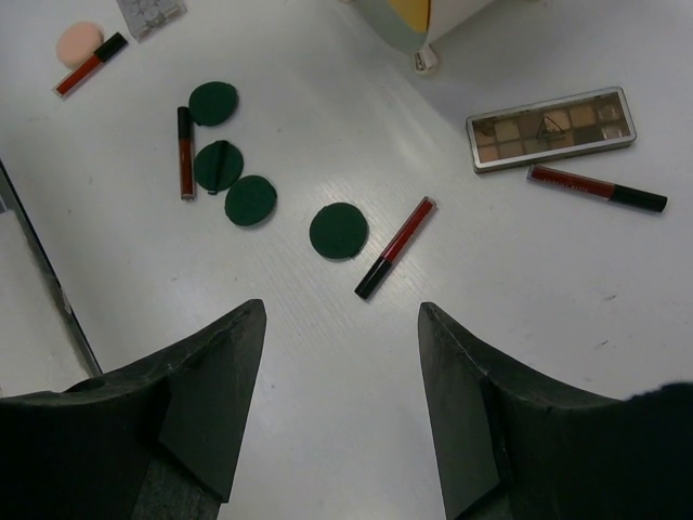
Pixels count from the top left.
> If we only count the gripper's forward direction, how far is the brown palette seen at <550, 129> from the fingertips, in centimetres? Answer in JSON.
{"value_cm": 23.6}
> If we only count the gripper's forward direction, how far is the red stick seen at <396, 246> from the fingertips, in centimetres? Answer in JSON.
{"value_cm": 15.9}
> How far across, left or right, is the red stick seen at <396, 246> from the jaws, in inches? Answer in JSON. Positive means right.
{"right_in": 1.5}
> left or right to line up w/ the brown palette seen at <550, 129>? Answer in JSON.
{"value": "right"}
